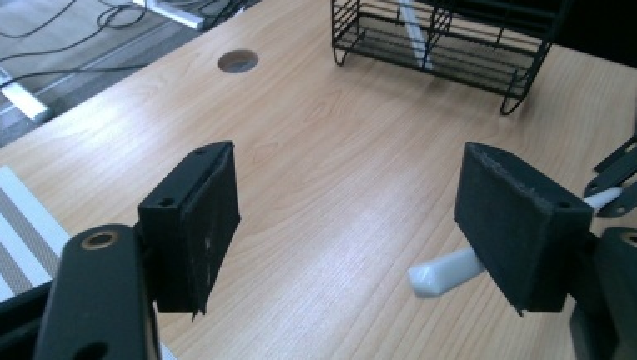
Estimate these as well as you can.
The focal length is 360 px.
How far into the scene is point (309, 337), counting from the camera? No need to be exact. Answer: 24 centimeters.
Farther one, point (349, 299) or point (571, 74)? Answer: Point (571, 74) sits farther back.
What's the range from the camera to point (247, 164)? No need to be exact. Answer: Its depth is about 33 centimeters.
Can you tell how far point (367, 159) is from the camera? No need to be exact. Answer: It's roughly 33 centimeters from the lens.
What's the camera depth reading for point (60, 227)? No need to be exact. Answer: 29 centimeters.
